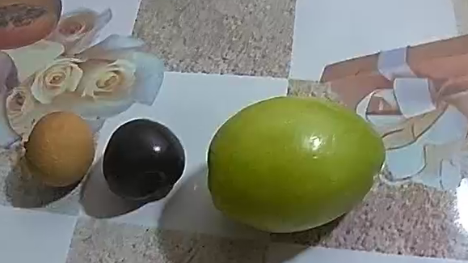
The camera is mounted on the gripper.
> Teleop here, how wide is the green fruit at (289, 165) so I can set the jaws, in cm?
5.0 centimetres.
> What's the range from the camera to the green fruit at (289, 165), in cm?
12.8 centimetres.
